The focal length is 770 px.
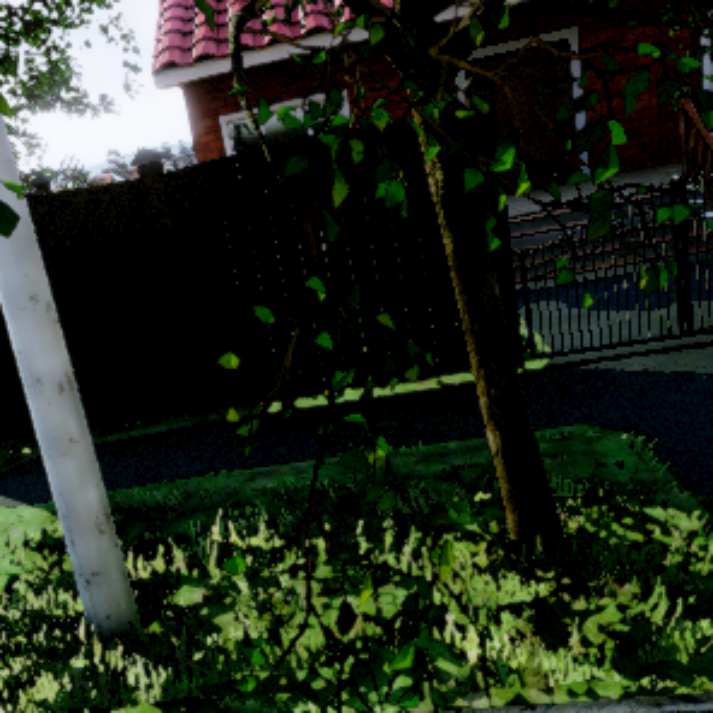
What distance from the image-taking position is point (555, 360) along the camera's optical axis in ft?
25.6

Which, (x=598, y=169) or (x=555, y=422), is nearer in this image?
(x=598, y=169)

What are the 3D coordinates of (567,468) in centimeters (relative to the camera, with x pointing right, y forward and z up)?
(138, 579, -77)

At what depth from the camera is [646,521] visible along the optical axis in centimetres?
508

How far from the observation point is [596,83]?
12320 millimetres

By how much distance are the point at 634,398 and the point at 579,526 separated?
2.21 metres

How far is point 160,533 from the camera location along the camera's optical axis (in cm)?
557

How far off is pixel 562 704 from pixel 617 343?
4518 mm

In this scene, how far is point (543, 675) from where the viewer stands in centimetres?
393

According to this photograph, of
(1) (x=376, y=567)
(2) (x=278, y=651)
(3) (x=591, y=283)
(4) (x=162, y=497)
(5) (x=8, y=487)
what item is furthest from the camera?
(3) (x=591, y=283)

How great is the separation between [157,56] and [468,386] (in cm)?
753

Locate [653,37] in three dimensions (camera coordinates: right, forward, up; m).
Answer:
(4.11, 12.20, 4.62)

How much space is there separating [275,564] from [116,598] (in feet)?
3.74

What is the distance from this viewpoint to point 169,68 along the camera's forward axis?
37.4ft

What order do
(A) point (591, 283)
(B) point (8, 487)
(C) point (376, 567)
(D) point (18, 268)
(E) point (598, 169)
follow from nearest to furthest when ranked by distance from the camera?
(E) point (598, 169), (D) point (18, 268), (C) point (376, 567), (B) point (8, 487), (A) point (591, 283)

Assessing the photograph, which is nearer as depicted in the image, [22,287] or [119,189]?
[22,287]

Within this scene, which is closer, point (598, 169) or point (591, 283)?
point (598, 169)

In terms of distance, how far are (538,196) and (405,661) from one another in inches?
448

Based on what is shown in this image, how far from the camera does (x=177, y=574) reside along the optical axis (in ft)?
16.3

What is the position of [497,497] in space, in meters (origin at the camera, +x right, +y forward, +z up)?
(0.86, 5.40, -0.93)

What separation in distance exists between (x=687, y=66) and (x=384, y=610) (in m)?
3.70

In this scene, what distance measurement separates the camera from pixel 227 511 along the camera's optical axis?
5741 mm

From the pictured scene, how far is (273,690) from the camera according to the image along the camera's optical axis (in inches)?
158
